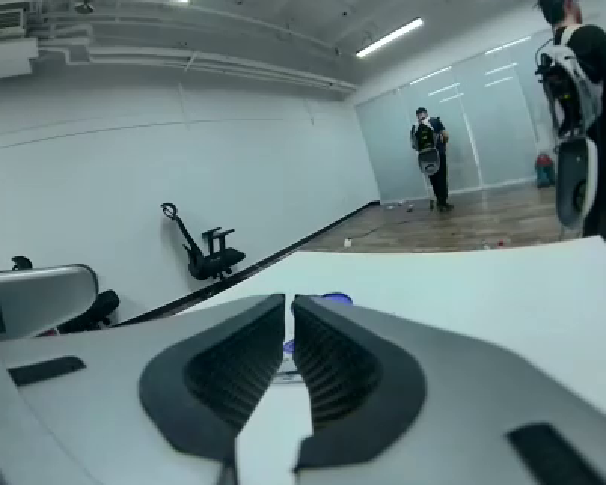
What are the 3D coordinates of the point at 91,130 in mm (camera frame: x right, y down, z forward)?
(-2255, -1058, 1629)

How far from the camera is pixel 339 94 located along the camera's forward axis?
4295 mm

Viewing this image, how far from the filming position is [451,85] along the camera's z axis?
3003mm

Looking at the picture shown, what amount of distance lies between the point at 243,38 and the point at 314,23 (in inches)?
53.74

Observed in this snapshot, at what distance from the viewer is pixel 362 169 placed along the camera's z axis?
4.661m

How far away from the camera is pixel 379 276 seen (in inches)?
21.55

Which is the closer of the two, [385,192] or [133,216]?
[133,216]

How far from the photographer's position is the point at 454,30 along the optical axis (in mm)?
2474

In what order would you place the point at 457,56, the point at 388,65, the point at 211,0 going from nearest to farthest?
1. the point at 211,0
2. the point at 457,56
3. the point at 388,65

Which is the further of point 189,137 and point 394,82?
point 394,82

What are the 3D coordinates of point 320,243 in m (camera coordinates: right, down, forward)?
(0.258, 0.015, 3.421)

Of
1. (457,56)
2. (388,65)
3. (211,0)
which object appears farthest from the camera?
(388,65)

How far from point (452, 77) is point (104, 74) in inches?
208.33

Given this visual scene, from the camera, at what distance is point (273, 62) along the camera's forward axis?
9.427ft

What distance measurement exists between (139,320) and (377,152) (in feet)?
16.178

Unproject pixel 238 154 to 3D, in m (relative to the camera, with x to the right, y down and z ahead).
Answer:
(-0.867, -1.168, 2.817)

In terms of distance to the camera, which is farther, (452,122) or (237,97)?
(452,122)

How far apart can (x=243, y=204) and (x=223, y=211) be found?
0.973 feet

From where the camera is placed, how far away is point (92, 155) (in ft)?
5.552

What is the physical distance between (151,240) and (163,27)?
2.670 meters

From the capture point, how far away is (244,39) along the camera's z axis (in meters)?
2.497

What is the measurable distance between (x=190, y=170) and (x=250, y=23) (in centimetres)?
233.5

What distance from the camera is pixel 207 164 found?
2545 mm
